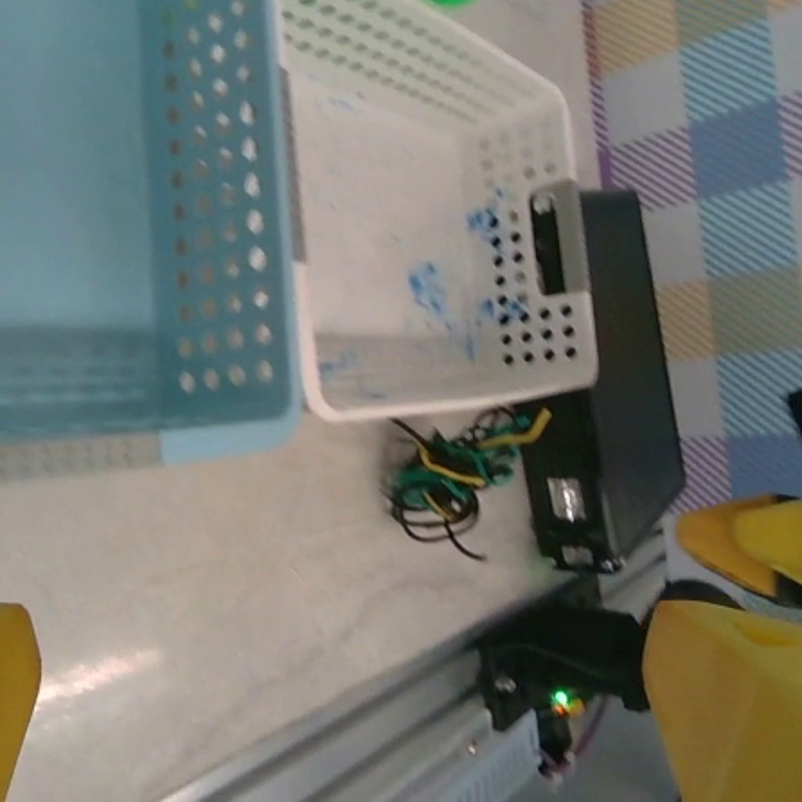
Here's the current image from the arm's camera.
- I need the blue basket at (29, 236) lined up with the gripper without moving the gripper. Should I move it left or right, as it appears in the image?
- Right
- Would going 50 centimeters forward leave the gripper's fingertips short of the blue basket at (29, 236)?
- No
